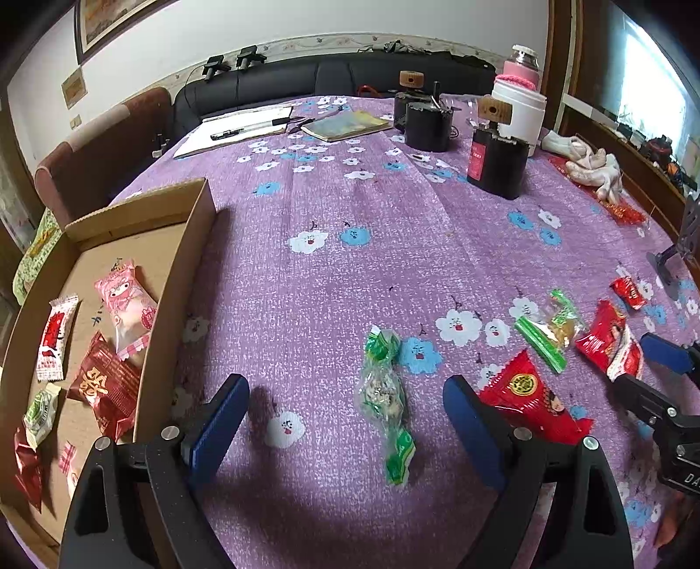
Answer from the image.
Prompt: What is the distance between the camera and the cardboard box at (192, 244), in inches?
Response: The cardboard box at (192, 244) sits about 6.0 in away.

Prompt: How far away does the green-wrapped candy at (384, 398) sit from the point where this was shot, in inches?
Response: I'd say 4.1 in.

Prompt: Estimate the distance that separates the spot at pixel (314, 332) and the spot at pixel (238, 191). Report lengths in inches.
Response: Roughly 6.8 in.

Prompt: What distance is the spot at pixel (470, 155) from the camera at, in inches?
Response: Its depth is about 8.2 in.

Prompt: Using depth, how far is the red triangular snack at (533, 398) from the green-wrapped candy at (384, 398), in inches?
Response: Close to 2.8 in.

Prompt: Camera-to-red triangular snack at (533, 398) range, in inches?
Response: Roughly 3.7 in.

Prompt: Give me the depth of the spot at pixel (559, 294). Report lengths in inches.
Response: Close to 5.5 in.

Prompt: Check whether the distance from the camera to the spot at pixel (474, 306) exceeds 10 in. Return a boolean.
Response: False

